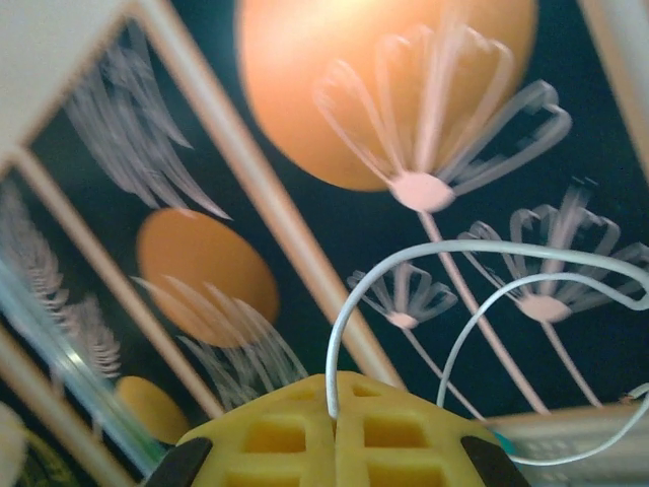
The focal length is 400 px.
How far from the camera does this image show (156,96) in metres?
0.46

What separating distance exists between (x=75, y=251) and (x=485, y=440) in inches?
28.90

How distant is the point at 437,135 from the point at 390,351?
26.8 centimetres

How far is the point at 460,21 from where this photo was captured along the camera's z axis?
1.048 ft

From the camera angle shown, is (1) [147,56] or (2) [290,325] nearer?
(1) [147,56]

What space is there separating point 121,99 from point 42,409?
61.4cm

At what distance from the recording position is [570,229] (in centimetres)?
35.8

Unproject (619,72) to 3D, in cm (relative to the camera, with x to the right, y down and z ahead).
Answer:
(22.1, -13.1, 29.7)

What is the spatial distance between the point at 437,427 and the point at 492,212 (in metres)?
0.35

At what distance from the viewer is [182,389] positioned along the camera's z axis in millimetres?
718

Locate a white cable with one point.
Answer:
(332,350)

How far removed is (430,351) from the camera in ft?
1.56

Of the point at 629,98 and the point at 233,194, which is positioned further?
the point at 233,194

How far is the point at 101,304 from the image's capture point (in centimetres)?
69.5

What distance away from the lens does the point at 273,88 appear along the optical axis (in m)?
0.40

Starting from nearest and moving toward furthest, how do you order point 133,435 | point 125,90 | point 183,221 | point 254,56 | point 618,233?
point 618,233, point 254,56, point 125,90, point 183,221, point 133,435

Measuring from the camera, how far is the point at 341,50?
0.36 metres

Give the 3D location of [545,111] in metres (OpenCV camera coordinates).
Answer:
(0.181, -0.112, 0.325)
